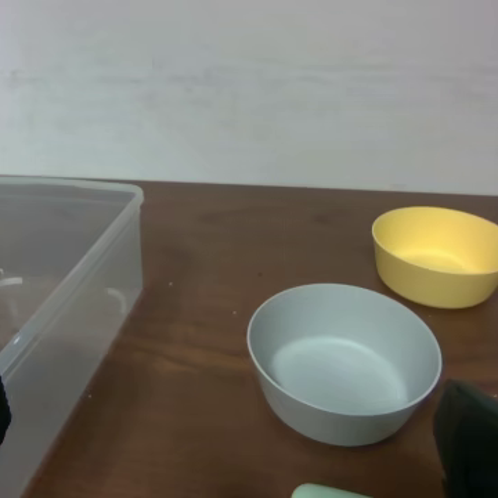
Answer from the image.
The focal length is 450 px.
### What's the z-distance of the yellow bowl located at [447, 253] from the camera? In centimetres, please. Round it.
44cm

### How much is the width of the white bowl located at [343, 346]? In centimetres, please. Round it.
12cm

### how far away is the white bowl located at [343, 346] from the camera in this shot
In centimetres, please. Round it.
34cm

